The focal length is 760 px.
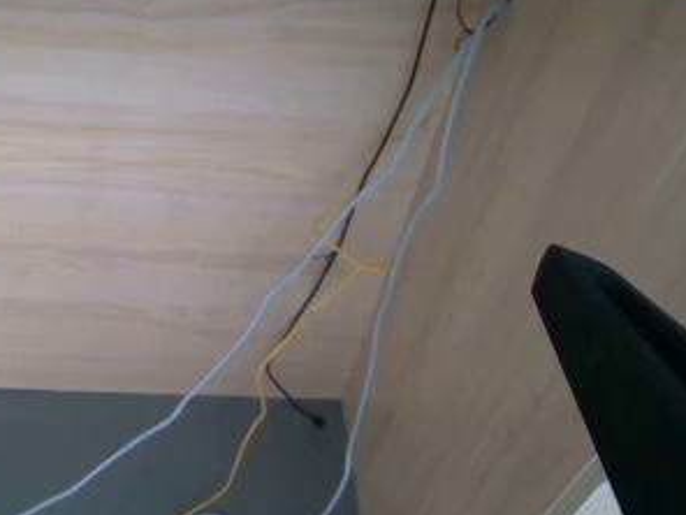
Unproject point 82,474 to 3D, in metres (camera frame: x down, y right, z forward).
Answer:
(0.311, -0.367, 1.057)

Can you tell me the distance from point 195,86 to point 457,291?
0.35m

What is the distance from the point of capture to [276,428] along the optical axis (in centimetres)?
117.8

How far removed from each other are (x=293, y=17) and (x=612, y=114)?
0.33 metres

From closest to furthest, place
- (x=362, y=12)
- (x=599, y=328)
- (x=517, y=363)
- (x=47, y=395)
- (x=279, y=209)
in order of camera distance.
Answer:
(x=599, y=328) → (x=517, y=363) → (x=362, y=12) → (x=279, y=209) → (x=47, y=395)

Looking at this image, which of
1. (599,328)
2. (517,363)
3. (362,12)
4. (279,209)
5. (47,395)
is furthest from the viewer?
(47,395)

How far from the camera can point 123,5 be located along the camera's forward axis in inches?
30.06

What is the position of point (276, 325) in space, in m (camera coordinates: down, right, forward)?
(0.100, -0.093, 1.105)

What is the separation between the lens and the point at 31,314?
3.376 feet

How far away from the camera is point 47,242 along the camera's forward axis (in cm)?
94.8

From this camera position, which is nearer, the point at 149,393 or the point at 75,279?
the point at 75,279

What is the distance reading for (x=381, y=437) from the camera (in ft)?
3.43

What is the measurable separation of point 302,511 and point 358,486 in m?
0.09

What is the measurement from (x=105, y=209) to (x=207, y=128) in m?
0.17

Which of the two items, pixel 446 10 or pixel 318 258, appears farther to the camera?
pixel 318 258

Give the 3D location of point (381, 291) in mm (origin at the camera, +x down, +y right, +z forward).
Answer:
(49, 49, 1078)

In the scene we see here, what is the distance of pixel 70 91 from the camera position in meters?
0.81

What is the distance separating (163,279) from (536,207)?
50.5 cm

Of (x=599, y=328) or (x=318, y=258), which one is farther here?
(x=318, y=258)

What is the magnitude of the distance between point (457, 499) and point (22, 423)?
25.37 inches

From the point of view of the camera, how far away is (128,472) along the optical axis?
3.529ft

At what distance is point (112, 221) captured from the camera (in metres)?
0.94

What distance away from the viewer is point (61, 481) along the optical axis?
1044 millimetres
